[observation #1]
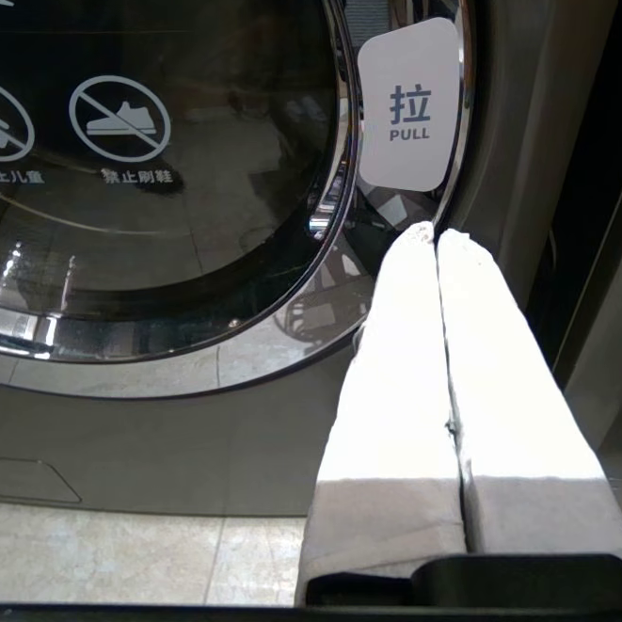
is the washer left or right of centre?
left

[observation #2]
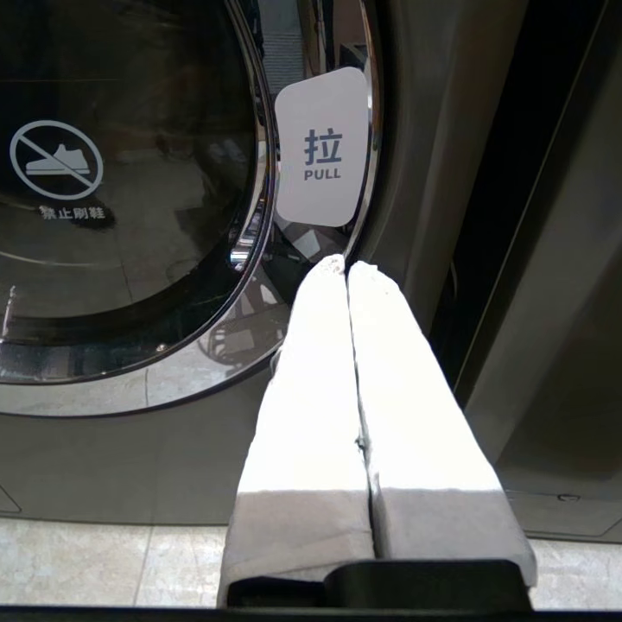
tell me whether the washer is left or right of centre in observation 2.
left

